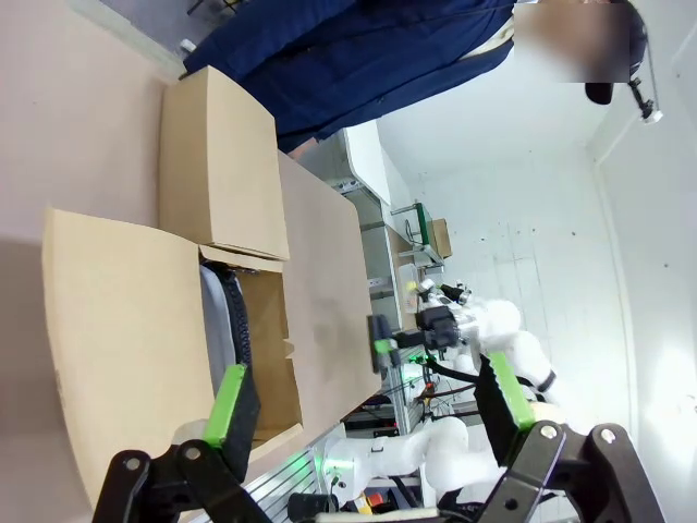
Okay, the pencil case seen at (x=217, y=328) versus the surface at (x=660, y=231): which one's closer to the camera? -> The pencil case seen at (x=217, y=328).
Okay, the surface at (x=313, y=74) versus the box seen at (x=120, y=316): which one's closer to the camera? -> The box seen at (x=120, y=316).
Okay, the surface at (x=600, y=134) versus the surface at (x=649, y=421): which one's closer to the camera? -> The surface at (x=649, y=421).
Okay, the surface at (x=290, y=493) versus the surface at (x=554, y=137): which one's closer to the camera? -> The surface at (x=290, y=493).
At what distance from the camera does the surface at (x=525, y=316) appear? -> 10.1 ft.
